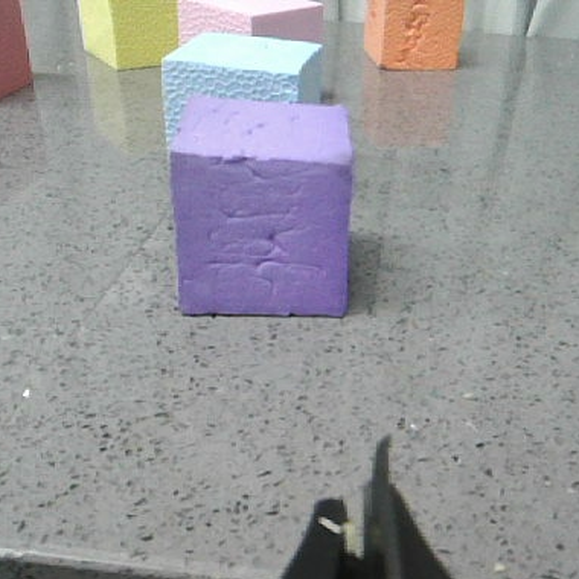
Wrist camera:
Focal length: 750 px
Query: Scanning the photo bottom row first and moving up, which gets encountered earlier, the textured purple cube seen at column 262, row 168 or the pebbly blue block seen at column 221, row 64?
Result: The textured purple cube.
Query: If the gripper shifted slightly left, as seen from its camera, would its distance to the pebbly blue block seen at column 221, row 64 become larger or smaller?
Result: Smaller.
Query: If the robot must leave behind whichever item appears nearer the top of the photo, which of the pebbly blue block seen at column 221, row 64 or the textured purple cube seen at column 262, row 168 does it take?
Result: The textured purple cube.
